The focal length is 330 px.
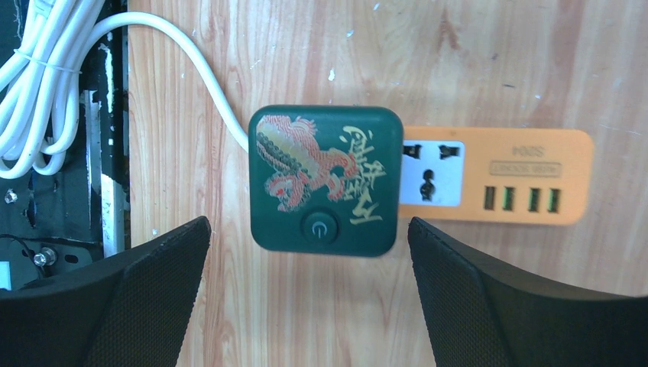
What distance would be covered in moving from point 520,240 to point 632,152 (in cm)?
7.7

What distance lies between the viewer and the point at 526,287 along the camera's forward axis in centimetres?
7.1

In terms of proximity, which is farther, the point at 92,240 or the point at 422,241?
the point at 92,240

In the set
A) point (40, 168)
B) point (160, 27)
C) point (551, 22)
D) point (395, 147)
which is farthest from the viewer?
point (40, 168)

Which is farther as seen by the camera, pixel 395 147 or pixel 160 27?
pixel 160 27

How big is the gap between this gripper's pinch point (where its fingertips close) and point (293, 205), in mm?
30

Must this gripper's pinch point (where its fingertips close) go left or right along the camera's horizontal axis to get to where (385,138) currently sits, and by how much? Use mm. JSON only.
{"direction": "right", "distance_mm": 28}

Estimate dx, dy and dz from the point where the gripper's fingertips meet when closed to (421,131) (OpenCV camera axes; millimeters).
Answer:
(58, -46, 21)

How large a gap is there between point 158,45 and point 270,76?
78mm

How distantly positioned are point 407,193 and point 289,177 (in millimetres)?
80

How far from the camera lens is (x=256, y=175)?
12.2 cm

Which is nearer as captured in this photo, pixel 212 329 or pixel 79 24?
pixel 79 24

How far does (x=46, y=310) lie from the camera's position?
0.061m

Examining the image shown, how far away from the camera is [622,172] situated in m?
0.187

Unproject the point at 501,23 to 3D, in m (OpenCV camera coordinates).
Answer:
(0.102, -0.090, 0.184)

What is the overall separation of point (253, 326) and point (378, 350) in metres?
0.089

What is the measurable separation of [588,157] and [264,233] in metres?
0.161

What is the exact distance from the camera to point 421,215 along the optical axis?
0.176 metres

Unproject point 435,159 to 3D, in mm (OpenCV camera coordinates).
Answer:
(60, -12, 171)

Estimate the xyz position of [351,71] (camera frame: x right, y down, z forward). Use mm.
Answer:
(18, -67, 199)

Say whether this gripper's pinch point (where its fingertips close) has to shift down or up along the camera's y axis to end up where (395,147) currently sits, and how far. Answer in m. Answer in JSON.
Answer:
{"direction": "up", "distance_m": 0.031}

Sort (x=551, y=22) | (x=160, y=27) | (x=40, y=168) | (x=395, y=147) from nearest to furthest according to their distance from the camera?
(x=395, y=147) < (x=551, y=22) < (x=160, y=27) < (x=40, y=168)

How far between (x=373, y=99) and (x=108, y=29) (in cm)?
17.8

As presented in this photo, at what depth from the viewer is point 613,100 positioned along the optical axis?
0.599ft

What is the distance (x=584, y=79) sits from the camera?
0.600 feet

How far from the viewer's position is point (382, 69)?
0.197 m

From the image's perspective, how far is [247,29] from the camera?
20.4cm
